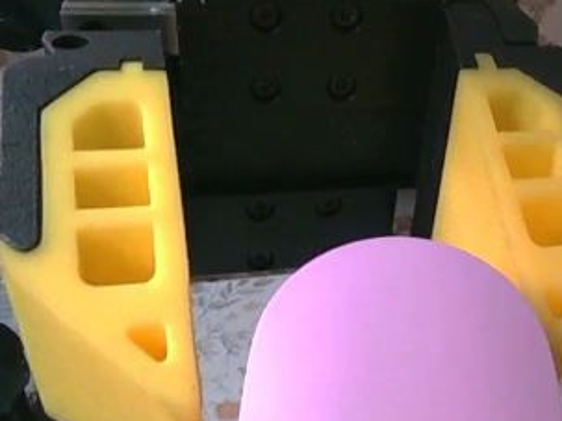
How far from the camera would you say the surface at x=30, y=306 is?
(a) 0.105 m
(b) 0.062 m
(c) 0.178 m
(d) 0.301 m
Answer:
(a) 0.105 m
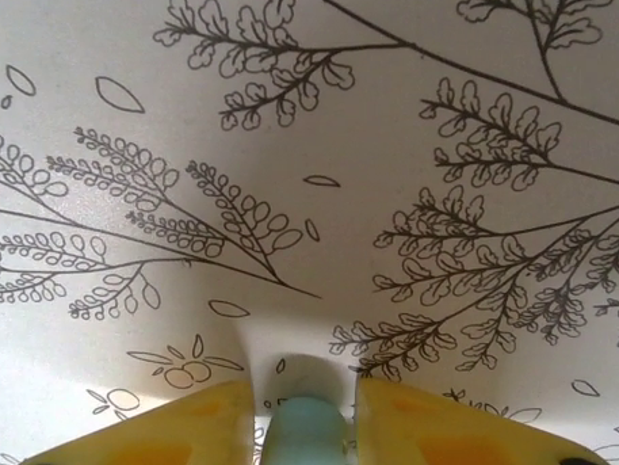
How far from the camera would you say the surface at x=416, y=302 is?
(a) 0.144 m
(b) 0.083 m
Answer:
(b) 0.083 m
